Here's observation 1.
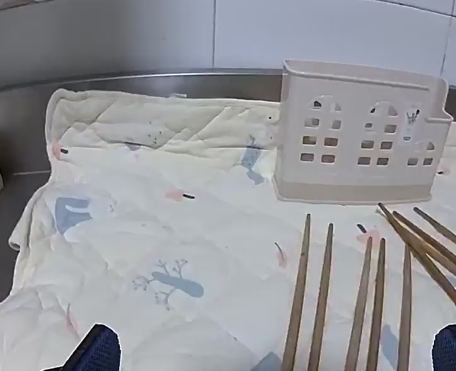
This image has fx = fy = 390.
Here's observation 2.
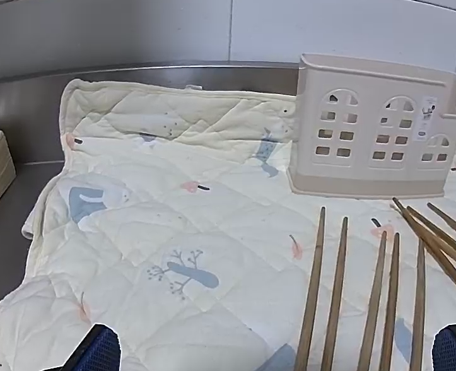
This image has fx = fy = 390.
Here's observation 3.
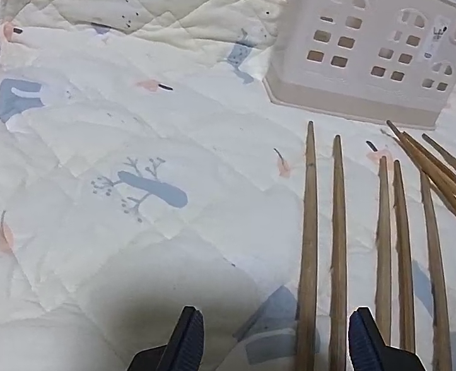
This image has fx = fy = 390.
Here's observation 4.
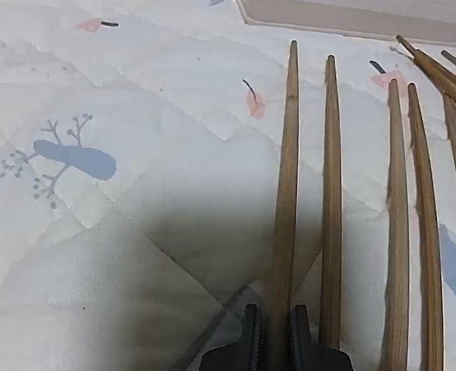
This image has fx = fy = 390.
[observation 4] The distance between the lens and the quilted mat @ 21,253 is 0.14 m.
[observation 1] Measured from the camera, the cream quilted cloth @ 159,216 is 0.39 m away.
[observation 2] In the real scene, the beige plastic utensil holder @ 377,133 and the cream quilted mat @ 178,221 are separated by 0.22 m, point to point.
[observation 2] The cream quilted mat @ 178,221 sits 0.37 m from the camera.
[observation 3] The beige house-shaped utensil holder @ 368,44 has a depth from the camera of 0.31 m.
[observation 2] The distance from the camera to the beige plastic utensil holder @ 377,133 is 0.38 m.
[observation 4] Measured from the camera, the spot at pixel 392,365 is 0.11 m away.
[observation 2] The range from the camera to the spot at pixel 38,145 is 0.49 m.
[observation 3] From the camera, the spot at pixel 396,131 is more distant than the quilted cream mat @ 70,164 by 0.09 m.
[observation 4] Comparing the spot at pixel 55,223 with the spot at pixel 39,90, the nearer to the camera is the spot at pixel 55,223.
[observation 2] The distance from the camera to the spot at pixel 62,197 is 0.38 m.
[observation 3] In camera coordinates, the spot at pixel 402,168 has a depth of 0.30 m.
